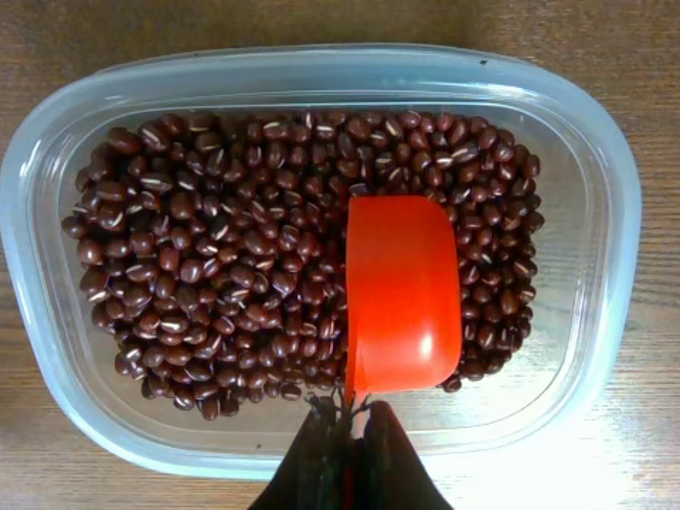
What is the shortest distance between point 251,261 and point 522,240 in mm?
87

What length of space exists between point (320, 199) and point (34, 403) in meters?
0.193

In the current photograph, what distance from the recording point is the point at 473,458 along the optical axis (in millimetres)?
226

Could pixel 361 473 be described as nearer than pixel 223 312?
Yes

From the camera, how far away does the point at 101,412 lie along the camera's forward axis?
14.0cm

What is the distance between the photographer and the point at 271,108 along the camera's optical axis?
0.123 meters

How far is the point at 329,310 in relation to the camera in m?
0.138

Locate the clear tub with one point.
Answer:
(607,213)

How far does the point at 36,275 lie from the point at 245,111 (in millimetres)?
70

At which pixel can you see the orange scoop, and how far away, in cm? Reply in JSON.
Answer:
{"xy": [401, 306], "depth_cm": 11.1}

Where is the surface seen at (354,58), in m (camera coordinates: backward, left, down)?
(-0.105, -0.003, -0.045)

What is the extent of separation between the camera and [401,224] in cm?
11.9

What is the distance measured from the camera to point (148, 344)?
14.3 centimetres

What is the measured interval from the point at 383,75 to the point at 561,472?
22.0 cm

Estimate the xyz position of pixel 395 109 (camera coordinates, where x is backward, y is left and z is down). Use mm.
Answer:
(-130, -16, -41)

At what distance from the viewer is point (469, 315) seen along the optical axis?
15.1cm

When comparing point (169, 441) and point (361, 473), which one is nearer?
point (361, 473)

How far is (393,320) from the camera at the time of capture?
0.110 metres

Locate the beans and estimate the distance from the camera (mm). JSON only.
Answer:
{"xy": [194, 284], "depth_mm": 137}

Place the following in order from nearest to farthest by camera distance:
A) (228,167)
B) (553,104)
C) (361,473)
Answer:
(361,473) < (553,104) < (228,167)
